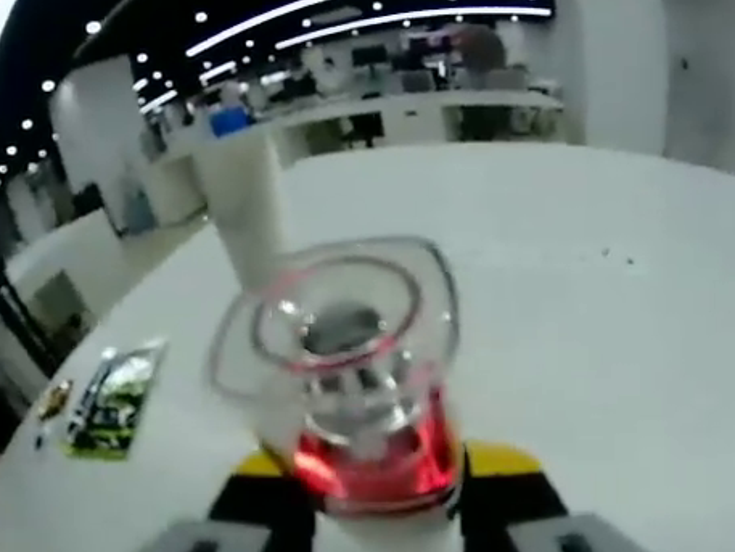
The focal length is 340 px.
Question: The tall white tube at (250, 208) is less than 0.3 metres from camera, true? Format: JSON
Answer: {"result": true}

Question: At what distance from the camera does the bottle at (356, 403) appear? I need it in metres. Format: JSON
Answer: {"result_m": 0.078}

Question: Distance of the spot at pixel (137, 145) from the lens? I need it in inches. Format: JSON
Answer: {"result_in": 124.8}

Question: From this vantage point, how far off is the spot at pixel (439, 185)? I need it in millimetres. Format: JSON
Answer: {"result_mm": 552}

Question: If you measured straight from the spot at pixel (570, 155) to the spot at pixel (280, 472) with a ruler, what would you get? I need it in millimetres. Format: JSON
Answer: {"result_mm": 813}

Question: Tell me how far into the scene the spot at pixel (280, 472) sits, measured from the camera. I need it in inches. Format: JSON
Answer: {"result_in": 3.4}

